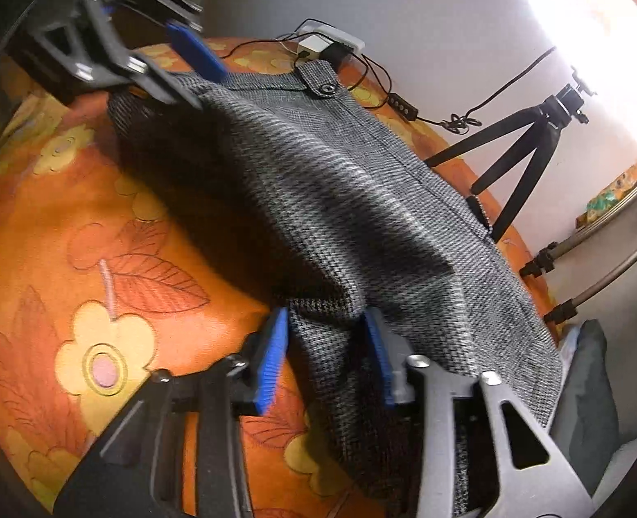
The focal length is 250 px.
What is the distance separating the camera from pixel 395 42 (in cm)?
31.3

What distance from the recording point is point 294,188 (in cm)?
10.4

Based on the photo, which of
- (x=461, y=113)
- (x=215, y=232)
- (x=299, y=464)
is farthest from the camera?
(x=461, y=113)

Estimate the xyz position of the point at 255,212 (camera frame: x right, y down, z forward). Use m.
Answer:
(-0.028, -0.021, 0.110)

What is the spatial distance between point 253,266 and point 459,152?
24.1 cm

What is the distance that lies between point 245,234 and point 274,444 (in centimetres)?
11.6

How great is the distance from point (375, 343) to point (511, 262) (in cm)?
28.1

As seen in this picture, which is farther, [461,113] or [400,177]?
[461,113]

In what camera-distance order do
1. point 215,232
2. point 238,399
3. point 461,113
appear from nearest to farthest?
1. point 238,399
2. point 215,232
3. point 461,113

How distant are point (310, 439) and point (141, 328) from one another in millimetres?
100

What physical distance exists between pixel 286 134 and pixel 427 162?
0.23 meters

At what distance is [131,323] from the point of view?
98mm

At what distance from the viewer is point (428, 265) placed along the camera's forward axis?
110 mm

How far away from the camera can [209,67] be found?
0.11 meters

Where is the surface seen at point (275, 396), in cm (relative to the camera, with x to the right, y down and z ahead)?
(-2.1, 6.7, 10.9)

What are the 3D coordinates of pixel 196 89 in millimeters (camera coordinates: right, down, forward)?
(-62, -85, 95)

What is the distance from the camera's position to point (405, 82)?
345 mm

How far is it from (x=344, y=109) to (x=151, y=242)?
0.21 m

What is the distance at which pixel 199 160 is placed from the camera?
5.09 inches

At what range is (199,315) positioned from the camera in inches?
4.48

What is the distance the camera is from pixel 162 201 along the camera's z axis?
13.4 centimetres

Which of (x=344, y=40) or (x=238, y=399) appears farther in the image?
(x=344, y=40)
